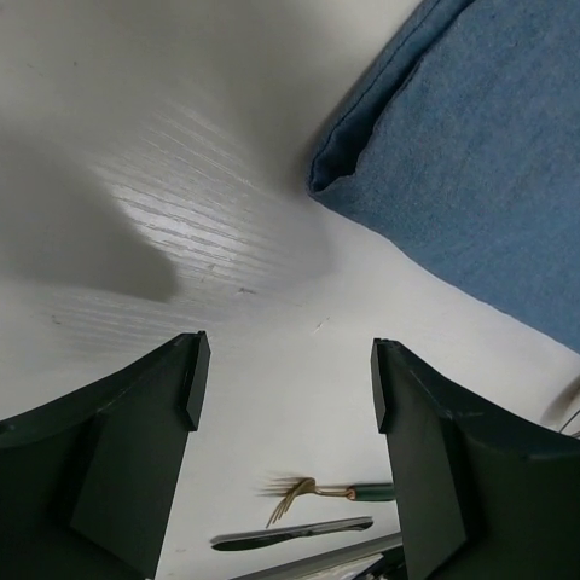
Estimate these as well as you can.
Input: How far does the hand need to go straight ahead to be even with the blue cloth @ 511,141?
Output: 2.3 in in the pointing direction.
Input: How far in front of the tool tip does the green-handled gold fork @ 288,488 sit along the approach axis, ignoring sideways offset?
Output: 0.7 in or so.
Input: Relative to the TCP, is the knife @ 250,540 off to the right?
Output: No
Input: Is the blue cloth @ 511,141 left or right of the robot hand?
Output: Right, that's it.
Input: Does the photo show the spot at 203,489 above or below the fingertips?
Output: The spot at 203,489 appears below the fingertips in the photo.
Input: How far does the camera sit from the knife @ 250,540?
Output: I'd estimate 13.8 in.
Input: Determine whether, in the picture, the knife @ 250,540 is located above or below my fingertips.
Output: In the picture, the knife @ 250,540 is below the fingertips.
